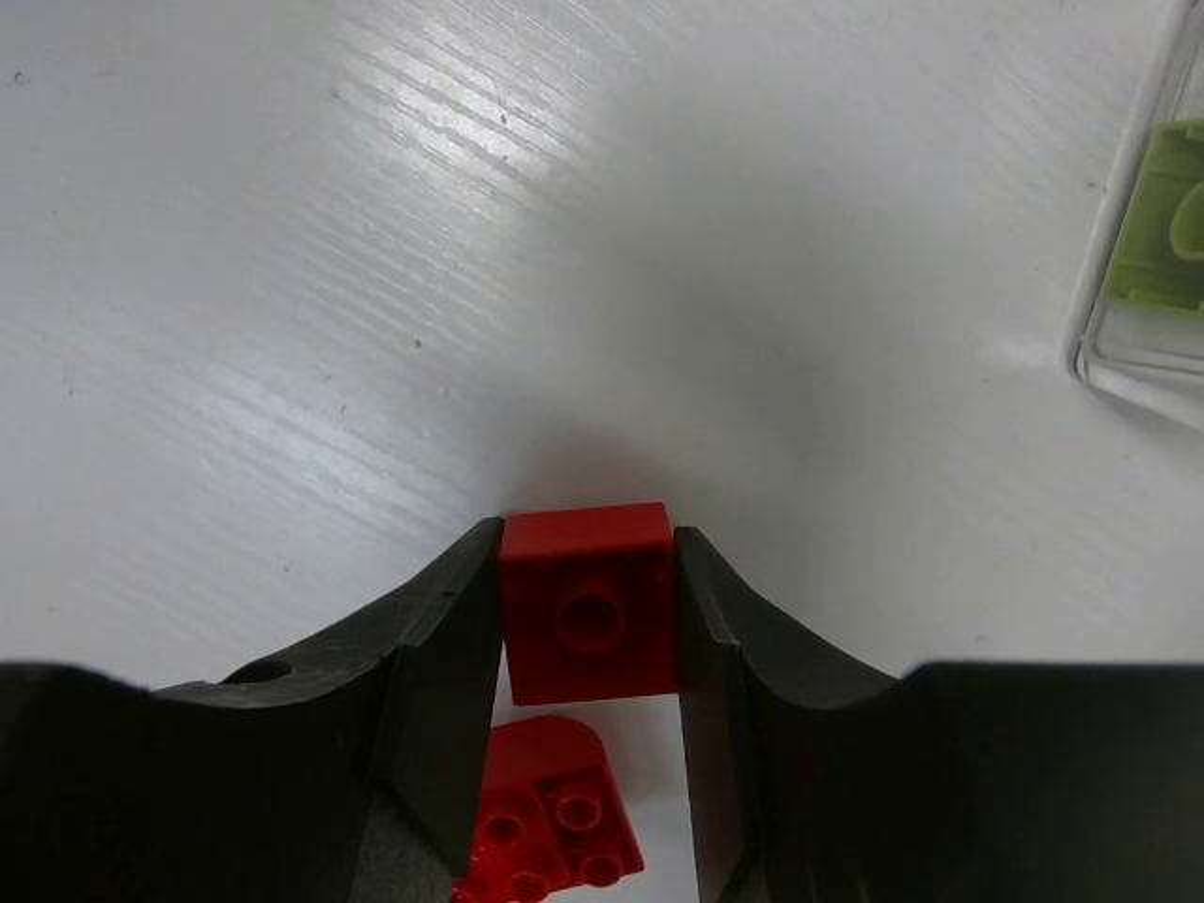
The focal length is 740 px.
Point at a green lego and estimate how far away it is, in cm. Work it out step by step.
Position in the image: (1156, 268)
Opposite edges: (1153, 138), (1153, 305)
Size in pixels = 305 - 138 = 167 px
Actual size ≈ 3.0 cm
Depth = focal length × actual size / size in pixels = 740 × 3.0 / 167 = 13.3 cm
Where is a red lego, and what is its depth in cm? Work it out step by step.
Position in the image: (587, 574)
Opposite edges: (582, 511), (597, 698)
Size in pixels = √((597 - 582)² + (698 - 511)²) = 188 px
Actual size ≈ 3.5 cm
Depth = focal length × actual size / size in pixels = 740 × 3.5 / 188 = 13.8 cm
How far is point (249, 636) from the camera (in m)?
0.157
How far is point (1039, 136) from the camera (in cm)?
13.0
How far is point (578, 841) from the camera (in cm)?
15.3
